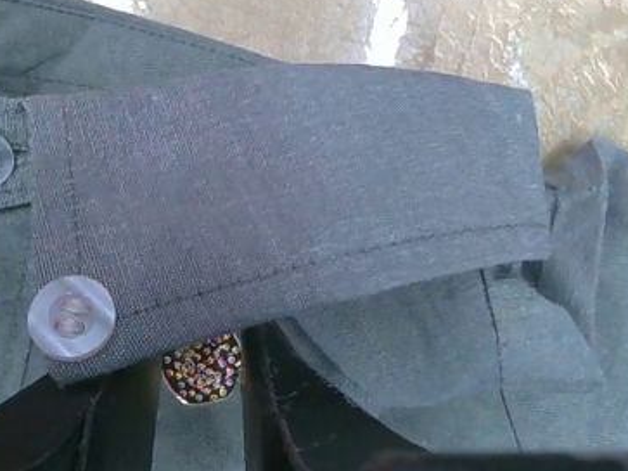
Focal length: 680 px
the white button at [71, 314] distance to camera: 0.091 m.
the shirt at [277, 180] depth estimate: 0.113 m.
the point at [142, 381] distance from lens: 0.122 m.
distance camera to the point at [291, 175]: 0.115 m.
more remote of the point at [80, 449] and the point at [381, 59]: The point at [381, 59].
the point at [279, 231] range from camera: 0.109 m.
